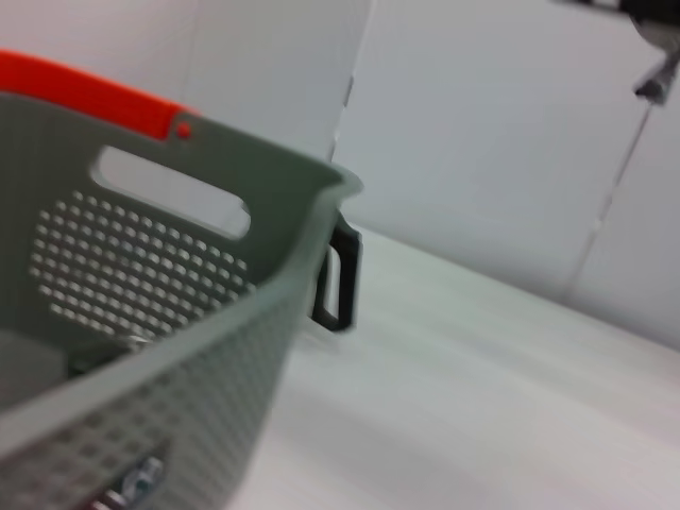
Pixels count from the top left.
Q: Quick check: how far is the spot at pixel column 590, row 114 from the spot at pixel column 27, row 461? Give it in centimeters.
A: 82
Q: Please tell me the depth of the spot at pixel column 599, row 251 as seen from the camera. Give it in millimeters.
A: 871
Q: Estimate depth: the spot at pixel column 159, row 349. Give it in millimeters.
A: 198
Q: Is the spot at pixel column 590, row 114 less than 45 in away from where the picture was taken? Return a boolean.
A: true
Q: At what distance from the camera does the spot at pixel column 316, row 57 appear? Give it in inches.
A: 32
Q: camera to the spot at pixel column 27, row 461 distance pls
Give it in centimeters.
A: 16
